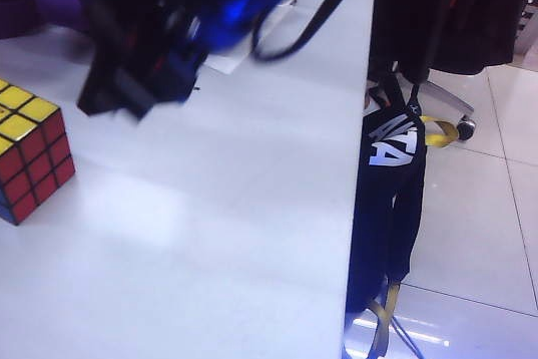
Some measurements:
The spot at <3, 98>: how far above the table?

57mm

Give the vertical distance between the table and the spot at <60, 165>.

18mm

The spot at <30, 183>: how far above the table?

24mm

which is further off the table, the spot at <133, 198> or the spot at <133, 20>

the spot at <133, 20>

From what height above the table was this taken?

247mm

